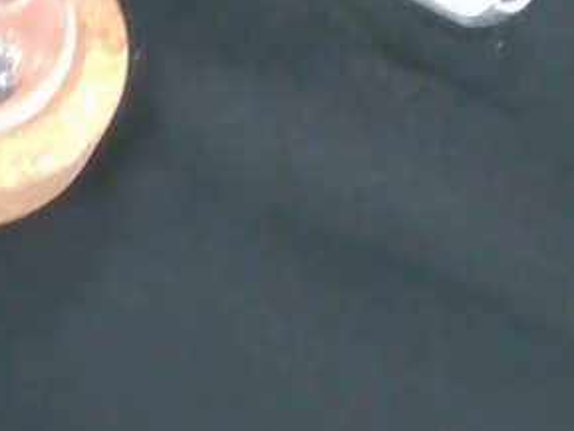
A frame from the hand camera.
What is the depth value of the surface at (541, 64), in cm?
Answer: Roughly 38.7 cm from the viewpoint.
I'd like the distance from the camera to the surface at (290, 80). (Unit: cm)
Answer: It's about 35.2 cm away.
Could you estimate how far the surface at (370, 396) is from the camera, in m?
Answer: That's 0.331 m.
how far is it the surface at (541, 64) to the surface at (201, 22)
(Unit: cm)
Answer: I get 11.2 cm.
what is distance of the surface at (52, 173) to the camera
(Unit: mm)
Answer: The surface at (52, 173) sits about 288 mm away.
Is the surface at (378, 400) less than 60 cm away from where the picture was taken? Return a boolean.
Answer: True
